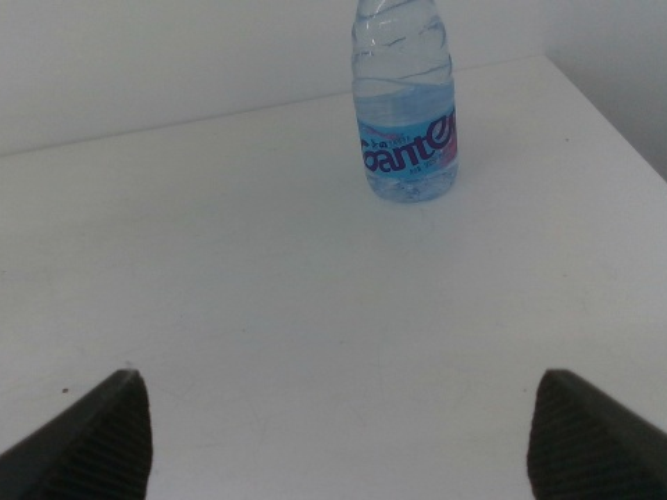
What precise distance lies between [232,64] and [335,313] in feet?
1.087

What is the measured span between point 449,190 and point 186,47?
0.299 m

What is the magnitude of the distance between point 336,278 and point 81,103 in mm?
375

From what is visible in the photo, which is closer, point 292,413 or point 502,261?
point 292,413

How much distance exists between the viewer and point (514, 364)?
31.0 centimetres

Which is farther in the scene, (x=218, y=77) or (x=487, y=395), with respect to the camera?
(x=218, y=77)

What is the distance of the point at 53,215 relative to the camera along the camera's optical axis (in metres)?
0.506

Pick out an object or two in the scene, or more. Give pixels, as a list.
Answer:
- water bottle (405, 103)

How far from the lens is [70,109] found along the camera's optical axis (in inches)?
24.20

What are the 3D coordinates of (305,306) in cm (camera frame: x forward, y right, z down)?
(36.9, -1.7, 3.3)

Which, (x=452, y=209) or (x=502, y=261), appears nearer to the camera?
(x=502, y=261)

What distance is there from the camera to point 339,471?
0.909 feet

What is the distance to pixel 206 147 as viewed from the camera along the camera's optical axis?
563mm

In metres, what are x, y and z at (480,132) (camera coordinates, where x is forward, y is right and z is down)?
(0.505, 0.116, -0.093)

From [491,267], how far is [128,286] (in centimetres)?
23.1

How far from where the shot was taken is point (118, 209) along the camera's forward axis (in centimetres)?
49.8

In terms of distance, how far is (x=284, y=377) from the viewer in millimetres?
327

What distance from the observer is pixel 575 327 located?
0.323m
